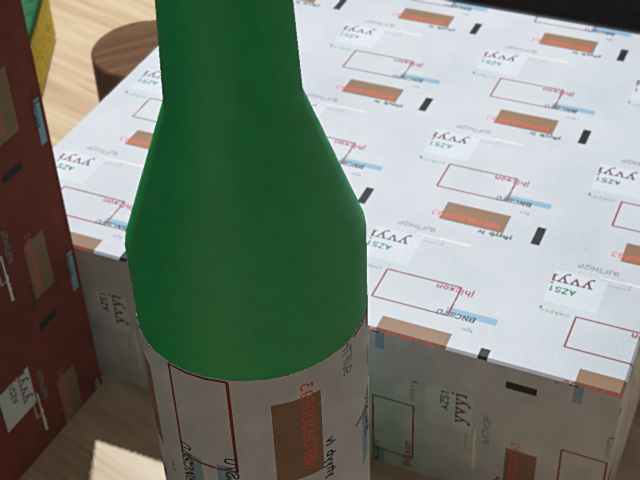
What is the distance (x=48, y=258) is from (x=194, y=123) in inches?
5.96

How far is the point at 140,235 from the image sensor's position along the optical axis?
0.936ft

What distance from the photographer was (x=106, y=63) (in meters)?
0.57

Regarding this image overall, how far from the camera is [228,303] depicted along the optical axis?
0.907ft

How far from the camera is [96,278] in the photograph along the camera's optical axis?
1.381 feet

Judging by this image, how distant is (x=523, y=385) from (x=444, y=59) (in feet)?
0.59

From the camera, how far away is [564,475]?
0.38 metres

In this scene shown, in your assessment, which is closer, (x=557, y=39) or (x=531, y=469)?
(x=531, y=469)

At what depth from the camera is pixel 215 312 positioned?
0.28 m

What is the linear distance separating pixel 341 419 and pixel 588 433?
0.308 ft

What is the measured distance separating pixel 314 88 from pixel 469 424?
16.5 cm

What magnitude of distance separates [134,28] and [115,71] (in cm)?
4.0

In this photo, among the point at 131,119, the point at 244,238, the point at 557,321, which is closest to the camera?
the point at 244,238

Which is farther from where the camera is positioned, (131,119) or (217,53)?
(131,119)

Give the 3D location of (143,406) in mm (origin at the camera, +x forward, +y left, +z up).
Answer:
(443, 65, -61)

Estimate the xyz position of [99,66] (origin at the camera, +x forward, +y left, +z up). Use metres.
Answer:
(0.565, 0.103, 0.081)

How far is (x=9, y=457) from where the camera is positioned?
0.41 metres

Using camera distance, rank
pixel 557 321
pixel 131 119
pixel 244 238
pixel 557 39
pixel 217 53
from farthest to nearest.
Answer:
pixel 557 39, pixel 131 119, pixel 557 321, pixel 244 238, pixel 217 53

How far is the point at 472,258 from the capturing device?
40.3 cm

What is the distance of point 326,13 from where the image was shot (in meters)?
0.54

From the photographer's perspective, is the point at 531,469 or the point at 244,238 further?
the point at 531,469

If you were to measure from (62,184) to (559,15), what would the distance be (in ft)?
1.79

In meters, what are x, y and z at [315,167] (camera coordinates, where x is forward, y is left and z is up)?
(0.276, 0.001, 0.017)
